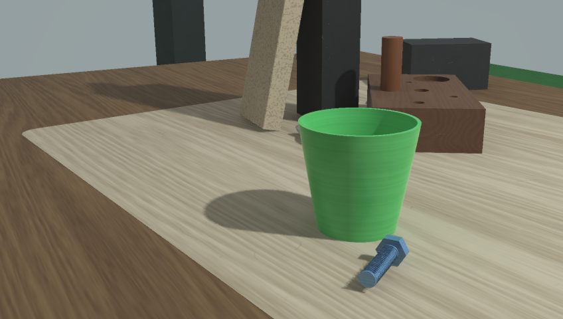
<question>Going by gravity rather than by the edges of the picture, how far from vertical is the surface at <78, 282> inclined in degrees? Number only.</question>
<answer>90</answer>
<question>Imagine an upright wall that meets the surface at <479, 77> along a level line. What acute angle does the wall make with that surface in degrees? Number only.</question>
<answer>0</answer>
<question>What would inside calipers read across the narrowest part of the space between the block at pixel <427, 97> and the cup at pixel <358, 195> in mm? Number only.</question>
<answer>112</answer>
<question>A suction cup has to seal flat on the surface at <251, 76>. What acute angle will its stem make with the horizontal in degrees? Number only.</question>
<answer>11</answer>
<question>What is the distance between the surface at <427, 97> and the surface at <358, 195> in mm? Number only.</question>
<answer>208</answer>
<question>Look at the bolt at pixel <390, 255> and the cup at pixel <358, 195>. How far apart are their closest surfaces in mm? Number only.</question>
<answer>16</answer>
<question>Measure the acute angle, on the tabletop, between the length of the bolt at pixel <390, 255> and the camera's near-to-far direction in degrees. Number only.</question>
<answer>28</answer>
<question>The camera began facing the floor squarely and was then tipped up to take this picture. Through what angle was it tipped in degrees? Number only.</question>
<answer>73</answer>
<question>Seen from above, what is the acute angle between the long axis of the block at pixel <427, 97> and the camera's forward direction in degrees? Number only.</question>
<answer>6</answer>
